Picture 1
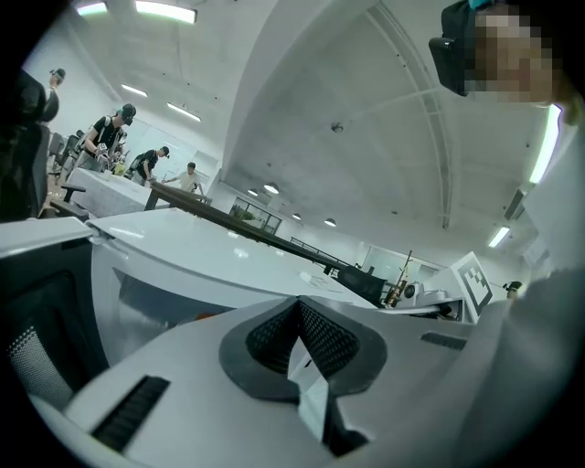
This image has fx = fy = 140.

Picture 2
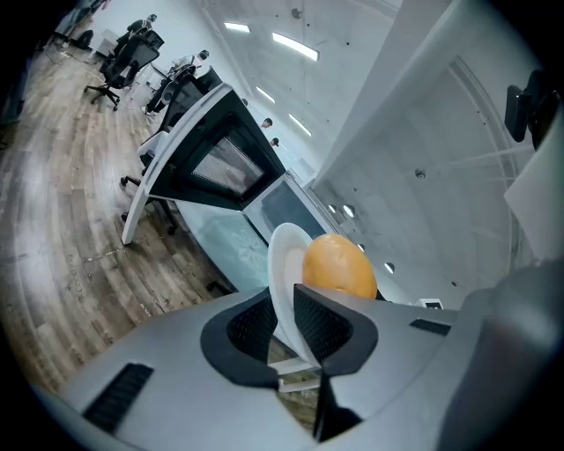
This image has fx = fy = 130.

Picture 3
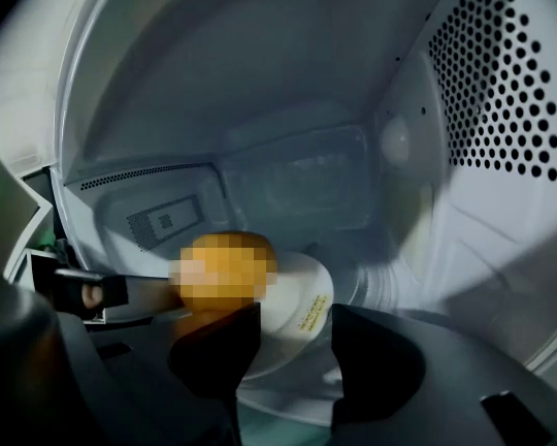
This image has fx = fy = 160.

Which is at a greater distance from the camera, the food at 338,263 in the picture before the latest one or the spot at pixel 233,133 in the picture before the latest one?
The spot at pixel 233,133 in the picture before the latest one lies farther out.
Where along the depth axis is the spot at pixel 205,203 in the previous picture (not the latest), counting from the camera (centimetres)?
Looks like 34 cm.
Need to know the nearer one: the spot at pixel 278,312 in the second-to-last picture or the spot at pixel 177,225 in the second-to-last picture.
It's the spot at pixel 278,312 in the second-to-last picture.
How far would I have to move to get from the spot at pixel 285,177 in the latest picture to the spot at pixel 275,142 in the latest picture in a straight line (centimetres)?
6 cm
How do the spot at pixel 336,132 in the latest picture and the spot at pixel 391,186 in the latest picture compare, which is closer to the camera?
Closer: the spot at pixel 391,186 in the latest picture
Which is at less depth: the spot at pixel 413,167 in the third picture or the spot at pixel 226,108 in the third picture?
It looks like the spot at pixel 413,167 in the third picture is nearer.
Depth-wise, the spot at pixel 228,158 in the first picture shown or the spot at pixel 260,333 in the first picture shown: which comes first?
The spot at pixel 260,333 in the first picture shown is closer.
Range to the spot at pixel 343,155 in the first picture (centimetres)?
Roughly 247 cm.
